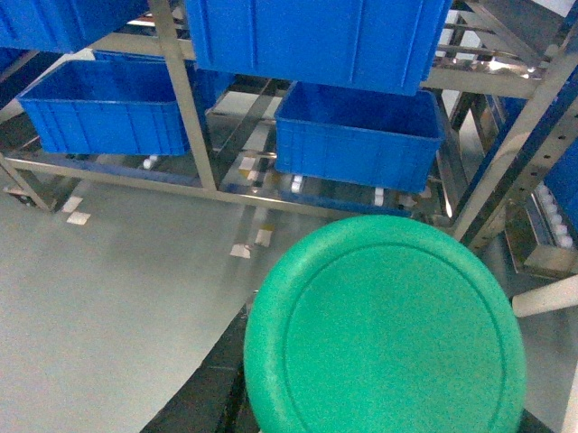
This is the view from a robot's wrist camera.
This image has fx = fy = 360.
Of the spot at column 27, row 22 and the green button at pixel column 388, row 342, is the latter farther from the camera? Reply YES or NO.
NO.
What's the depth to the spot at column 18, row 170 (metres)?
1.107 m.
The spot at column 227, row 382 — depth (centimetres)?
6.5 cm.
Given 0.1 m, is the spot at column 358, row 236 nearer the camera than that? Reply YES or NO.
YES.
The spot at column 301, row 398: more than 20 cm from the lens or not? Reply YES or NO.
NO.
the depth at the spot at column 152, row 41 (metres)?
0.659 m.
